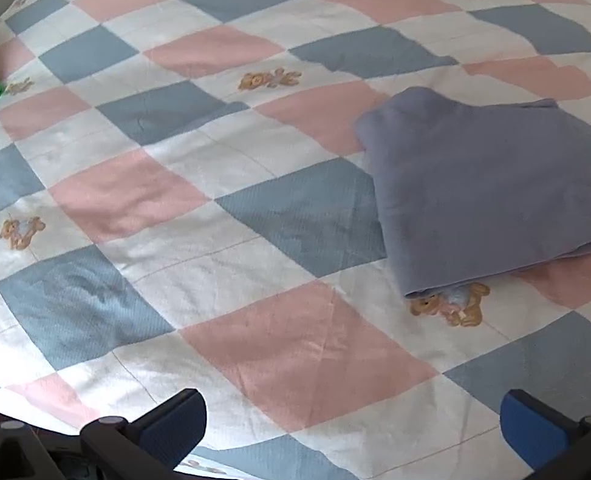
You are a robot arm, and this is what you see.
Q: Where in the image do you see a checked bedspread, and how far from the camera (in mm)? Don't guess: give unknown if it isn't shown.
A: column 272, row 345, 379 mm
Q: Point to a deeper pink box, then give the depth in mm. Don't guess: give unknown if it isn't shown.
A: unknown
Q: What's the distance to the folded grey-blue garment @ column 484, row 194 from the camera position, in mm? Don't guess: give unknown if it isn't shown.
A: 389 mm
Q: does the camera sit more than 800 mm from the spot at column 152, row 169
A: No
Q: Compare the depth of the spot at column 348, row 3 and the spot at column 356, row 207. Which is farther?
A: The spot at column 348, row 3
